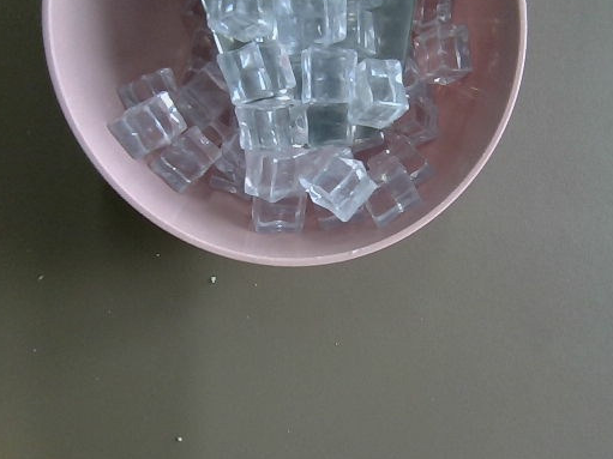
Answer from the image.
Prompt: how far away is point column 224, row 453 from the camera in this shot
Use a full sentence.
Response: Judging by eye, point column 224, row 453 is 0.337 meters from the camera.

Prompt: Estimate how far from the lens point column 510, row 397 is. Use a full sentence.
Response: The range from the camera to point column 510, row 397 is 0.340 meters.

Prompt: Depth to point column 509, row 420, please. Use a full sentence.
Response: The distance between the lens and point column 509, row 420 is 0.341 meters.

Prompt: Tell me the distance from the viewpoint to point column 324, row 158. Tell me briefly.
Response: Point column 324, row 158 sits 0.251 meters from the camera.

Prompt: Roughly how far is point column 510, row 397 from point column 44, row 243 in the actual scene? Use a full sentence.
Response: The real-world distance between point column 510, row 397 and point column 44, row 243 is approximately 0.295 meters.

